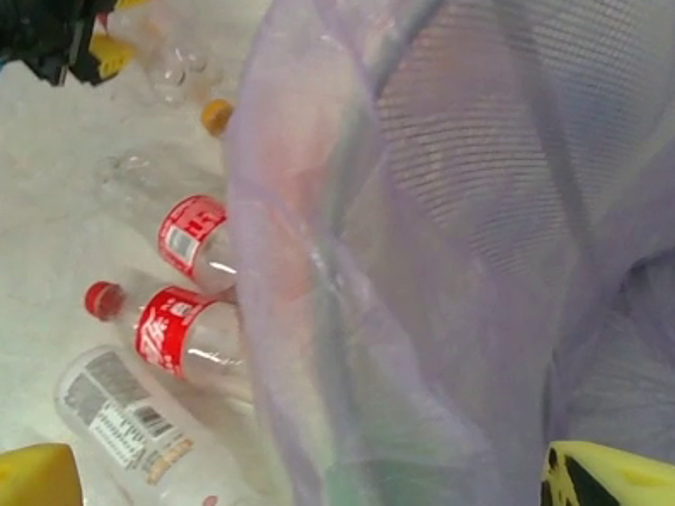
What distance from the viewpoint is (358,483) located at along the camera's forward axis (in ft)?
0.452

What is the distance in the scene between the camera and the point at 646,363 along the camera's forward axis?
39.1 centimetres

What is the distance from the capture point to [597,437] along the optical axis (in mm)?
387

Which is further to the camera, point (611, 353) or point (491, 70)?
point (611, 353)

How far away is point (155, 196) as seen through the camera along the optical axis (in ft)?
1.973

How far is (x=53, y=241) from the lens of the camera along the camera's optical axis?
634 millimetres

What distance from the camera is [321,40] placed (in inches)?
6.69

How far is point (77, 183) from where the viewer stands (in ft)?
2.149

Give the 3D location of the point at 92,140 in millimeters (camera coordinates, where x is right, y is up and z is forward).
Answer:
(-252, 116, 672)

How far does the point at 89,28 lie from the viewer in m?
0.516

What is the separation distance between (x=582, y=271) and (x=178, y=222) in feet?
0.929

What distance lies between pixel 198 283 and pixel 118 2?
0.242 m

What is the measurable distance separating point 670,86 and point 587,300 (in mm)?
158

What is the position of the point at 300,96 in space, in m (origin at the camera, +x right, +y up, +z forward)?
(-0.009, 0.039, 0.166)

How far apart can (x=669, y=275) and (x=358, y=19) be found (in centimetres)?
30.3

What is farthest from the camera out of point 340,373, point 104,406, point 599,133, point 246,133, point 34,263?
point 34,263

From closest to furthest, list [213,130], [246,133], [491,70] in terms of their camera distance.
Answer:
[246,133], [491,70], [213,130]

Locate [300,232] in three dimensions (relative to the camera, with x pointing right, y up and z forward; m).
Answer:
(-0.009, 0.005, 0.157)

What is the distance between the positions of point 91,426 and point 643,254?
0.364m

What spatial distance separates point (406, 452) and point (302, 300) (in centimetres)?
3.9

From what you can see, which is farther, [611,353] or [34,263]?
[34,263]

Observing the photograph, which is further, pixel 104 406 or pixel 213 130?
pixel 213 130

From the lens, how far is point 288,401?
14.5 cm
